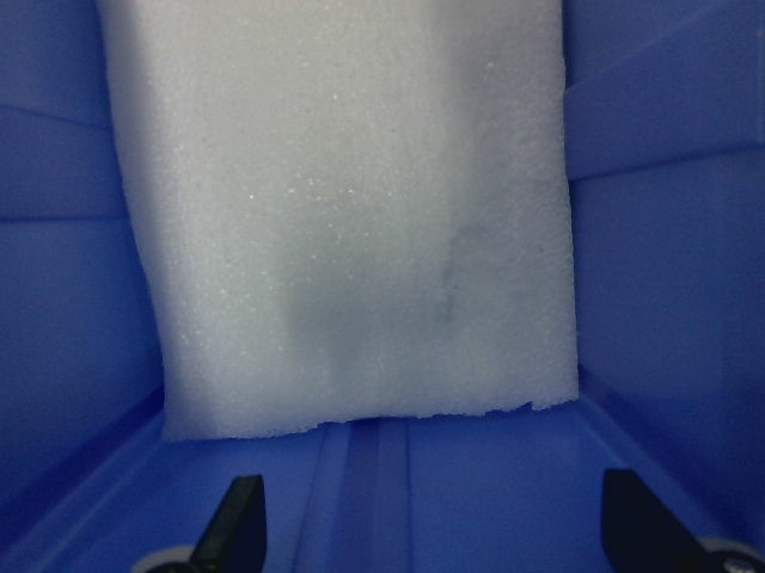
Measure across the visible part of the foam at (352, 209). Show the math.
Physical span: about 16.5 cm
Edge pixels: (132, 220), (567, 199)
Span in pixels = sqrt((567 - 132)^2 + (220 - 199)^2) = 436 px
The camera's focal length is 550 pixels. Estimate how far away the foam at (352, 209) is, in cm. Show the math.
Distance from the camera = focal length * physical span / span in pixels = 550 * 16.5 / 436 = 20.8 cm
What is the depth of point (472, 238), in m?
0.211
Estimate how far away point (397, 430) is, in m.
0.217
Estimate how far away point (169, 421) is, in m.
0.220
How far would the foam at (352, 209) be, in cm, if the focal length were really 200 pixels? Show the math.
Distance from the camera = focal length * physical span / span in pixels = 200 * 16.5 / 436 = 7.6 cm
